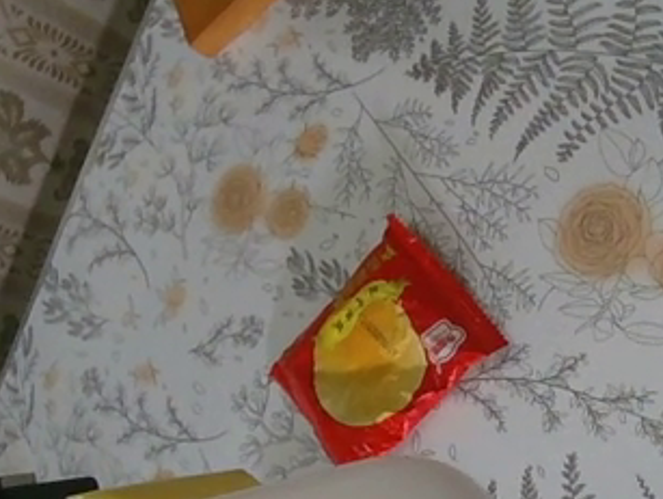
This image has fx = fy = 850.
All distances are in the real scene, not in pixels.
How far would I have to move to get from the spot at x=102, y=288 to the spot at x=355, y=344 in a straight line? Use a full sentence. The spot at x=355, y=344 lies at a distance from the spot at x=102, y=288 of about 217 millimeters.
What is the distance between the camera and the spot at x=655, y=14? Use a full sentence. As far as I can tell, the spot at x=655, y=14 is 351 millimeters from the camera.
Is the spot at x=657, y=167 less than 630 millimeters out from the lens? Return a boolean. True
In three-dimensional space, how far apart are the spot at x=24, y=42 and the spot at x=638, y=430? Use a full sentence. The straight-line distance between the spot at x=24, y=42 and the spot at x=638, y=430 is 493 millimeters.
